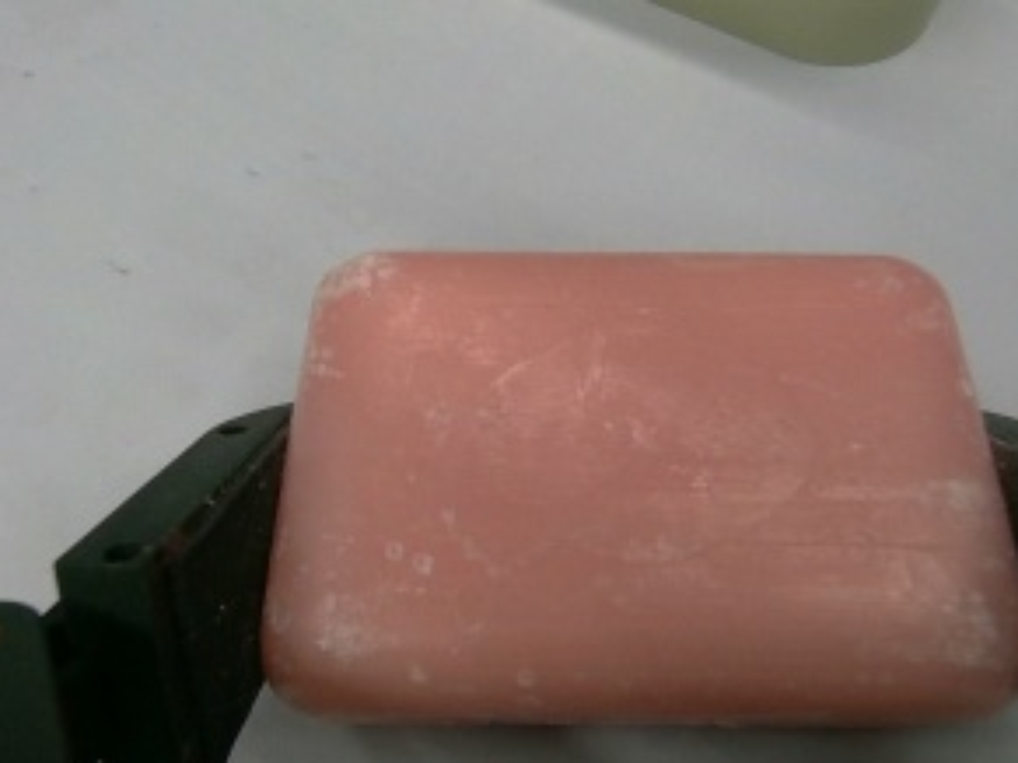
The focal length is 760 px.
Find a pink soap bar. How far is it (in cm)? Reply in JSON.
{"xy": [645, 516], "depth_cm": 7.0}
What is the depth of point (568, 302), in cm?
8.0
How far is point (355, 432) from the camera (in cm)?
7.5
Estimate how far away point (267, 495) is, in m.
0.078
